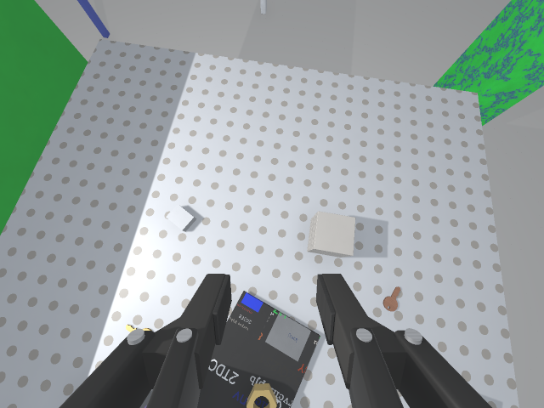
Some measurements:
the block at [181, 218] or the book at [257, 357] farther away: The block.
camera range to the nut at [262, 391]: 27.1 cm.
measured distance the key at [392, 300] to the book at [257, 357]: 20.9 cm.
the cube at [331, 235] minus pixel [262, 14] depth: -148.8 cm.
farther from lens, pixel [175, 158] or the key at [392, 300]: Pixel [175, 158].
